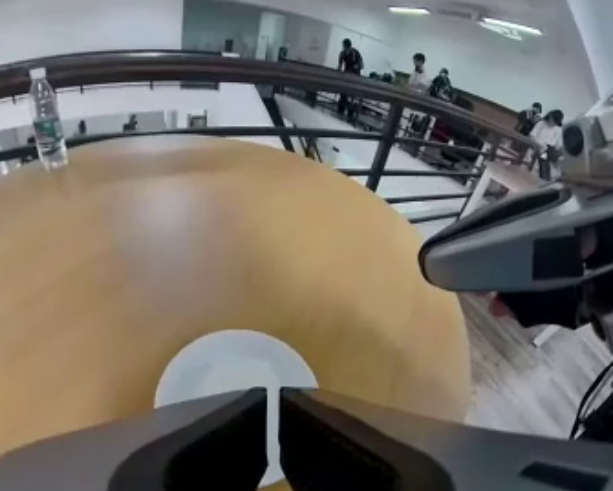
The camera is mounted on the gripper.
- In terms of distance to the camera, which is greater: the surface at x=130, y=349 or the dark railing seen at x=161, y=65?
- The dark railing seen at x=161, y=65 is farther.
- Range to the surface at x=15, y=191? Measure in mm.
- The depth is 372 mm.
- Which of the surface at x=127, y=352 or the surface at x=493, y=407 is the shorter distance from the camera?
- The surface at x=127, y=352 sits closer.
